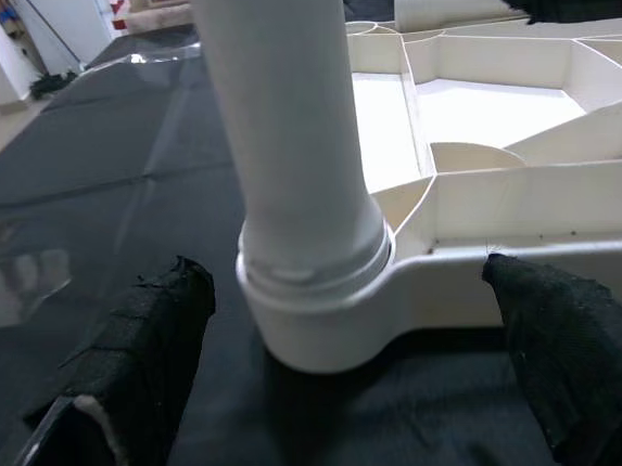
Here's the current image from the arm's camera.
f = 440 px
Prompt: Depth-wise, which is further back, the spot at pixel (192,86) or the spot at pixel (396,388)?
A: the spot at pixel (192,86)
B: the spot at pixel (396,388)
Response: A: the spot at pixel (192,86)

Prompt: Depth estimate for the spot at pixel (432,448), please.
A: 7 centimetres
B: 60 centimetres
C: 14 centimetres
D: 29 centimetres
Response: C: 14 centimetres

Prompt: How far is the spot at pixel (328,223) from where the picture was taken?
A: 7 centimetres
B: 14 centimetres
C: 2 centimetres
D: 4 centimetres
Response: B: 14 centimetres

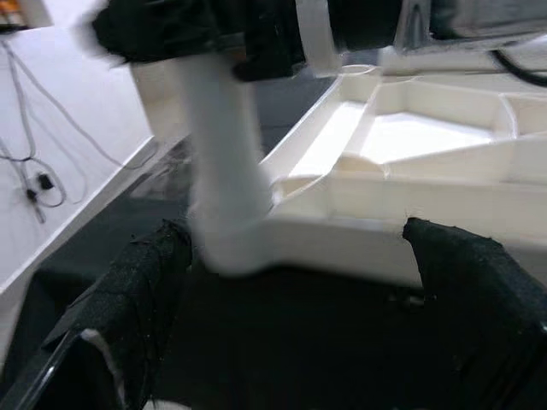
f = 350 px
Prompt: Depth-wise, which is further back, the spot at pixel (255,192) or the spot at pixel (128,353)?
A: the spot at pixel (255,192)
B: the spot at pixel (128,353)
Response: A: the spot at pixel (255,192)

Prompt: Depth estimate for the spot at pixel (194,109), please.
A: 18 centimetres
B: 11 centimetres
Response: A: 18 centimetres

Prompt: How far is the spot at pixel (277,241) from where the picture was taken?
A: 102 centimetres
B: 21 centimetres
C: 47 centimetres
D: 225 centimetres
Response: B: 21 centimetres

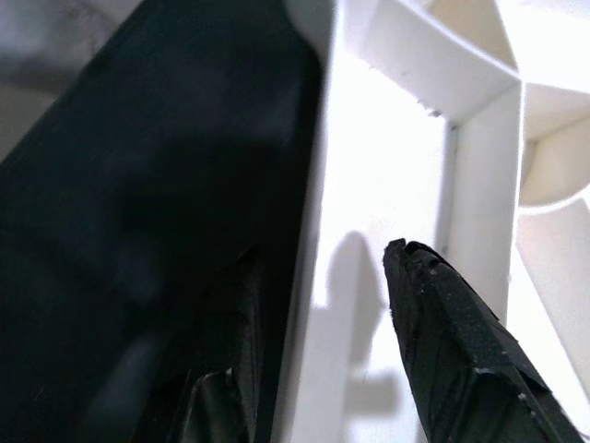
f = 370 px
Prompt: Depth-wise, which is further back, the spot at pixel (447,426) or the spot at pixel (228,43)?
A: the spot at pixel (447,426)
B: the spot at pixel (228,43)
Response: B: the spot at pixel (228,43)

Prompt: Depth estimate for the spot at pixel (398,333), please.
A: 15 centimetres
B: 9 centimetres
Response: B: 9 centimetres

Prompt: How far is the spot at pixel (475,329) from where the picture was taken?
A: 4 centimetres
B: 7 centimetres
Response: B: 7 centimetres

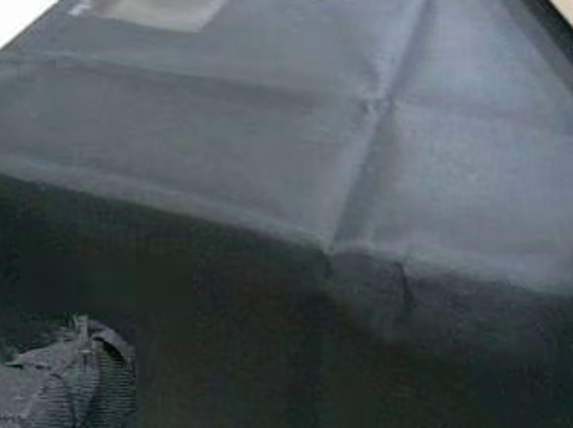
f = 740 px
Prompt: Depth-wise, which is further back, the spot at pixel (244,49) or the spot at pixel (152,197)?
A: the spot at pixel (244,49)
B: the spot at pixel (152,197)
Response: A: the spot at pixel (244,49)

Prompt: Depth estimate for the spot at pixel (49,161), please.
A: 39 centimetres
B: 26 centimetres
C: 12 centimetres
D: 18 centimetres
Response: B: 26 centimetres

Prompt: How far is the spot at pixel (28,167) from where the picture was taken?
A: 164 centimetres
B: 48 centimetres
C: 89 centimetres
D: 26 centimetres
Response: D: 26 centimetres

